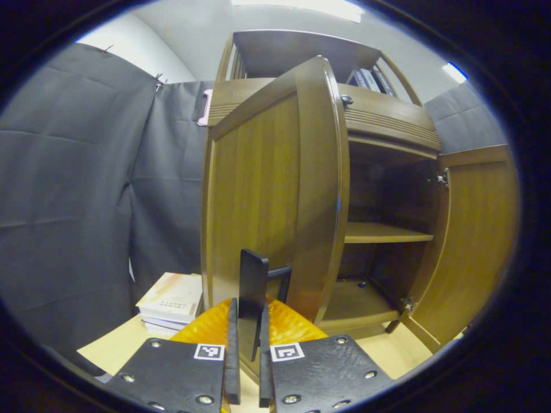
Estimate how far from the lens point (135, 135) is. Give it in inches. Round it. 29in
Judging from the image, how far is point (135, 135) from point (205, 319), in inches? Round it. 45in
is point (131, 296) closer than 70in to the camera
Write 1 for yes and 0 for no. 1
